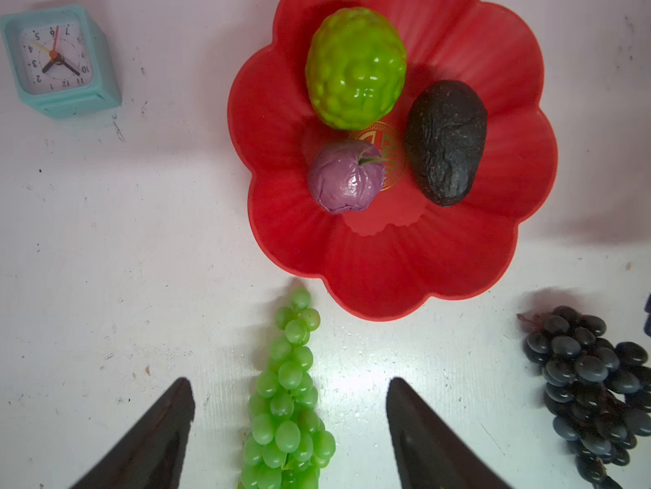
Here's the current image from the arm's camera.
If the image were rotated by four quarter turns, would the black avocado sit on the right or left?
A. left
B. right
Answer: B.
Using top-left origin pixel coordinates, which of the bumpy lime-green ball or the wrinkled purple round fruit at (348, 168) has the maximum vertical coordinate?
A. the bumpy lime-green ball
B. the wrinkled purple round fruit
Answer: B.
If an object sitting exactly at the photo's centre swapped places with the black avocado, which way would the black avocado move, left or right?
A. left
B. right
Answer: A.
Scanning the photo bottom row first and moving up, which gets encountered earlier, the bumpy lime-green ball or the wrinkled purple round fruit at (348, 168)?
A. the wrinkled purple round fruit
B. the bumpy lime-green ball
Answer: A.
